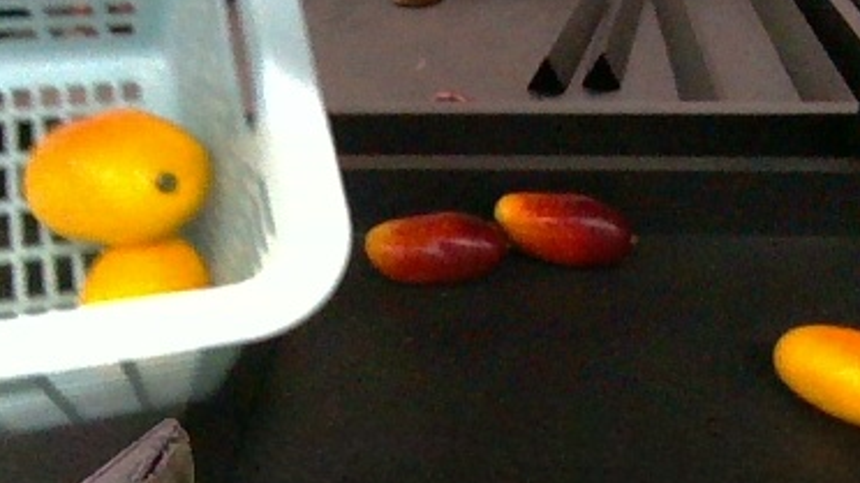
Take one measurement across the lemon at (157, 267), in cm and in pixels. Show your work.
Physical size ≈ 5.2 cm
Edge pixels: (86, 278), (203, 261)
Size in the image = √((203 - 86)² + (278 - 261)²) = 118 px
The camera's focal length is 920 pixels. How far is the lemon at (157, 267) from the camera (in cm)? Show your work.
Distance from the camera = focal length × physical size / size in the image = 920 × 5.2 / 118 = 40.5 cm
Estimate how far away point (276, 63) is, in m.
0.301
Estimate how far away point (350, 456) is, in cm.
64.1
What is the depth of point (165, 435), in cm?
9.7
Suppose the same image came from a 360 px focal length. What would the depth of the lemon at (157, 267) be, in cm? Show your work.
Distance from the camera = focal length × physical size / size in the image = 360 × 5.2 / 118 = 15.9 cm
